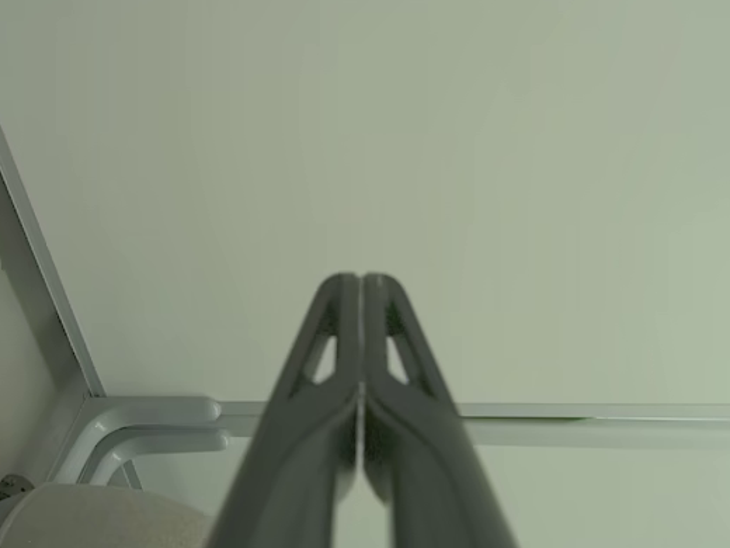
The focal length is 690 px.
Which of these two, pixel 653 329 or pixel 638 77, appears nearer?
pixel 638 77

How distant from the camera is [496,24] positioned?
0.625 m

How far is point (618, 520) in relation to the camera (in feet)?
2.867

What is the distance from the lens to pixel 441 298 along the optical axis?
0.780 metres

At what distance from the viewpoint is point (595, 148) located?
670mm

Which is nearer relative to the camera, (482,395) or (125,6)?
(125,6)

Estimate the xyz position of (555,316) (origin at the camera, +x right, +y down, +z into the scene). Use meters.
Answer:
(0.218, 0.048, 0.777)

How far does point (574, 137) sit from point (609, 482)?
43.9 centimetres

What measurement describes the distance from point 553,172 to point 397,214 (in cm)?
16.3

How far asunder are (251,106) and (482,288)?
12.47 inches

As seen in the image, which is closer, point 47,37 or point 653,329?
point 47,37

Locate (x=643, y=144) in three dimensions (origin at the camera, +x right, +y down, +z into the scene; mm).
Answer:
(268, -124, 660)

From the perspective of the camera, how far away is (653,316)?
766 millimetres

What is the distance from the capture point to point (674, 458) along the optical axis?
80.5 cm

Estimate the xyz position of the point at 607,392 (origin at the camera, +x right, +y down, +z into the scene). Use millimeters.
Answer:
(297, 144, 827)

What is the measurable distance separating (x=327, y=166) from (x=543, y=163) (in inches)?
8.53

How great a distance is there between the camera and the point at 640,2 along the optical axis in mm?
595

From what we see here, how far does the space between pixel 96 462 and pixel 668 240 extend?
0.785 meters

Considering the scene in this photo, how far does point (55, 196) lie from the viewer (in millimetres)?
735

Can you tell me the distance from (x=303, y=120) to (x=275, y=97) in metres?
0.035

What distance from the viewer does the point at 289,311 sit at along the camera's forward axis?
2.673 ft
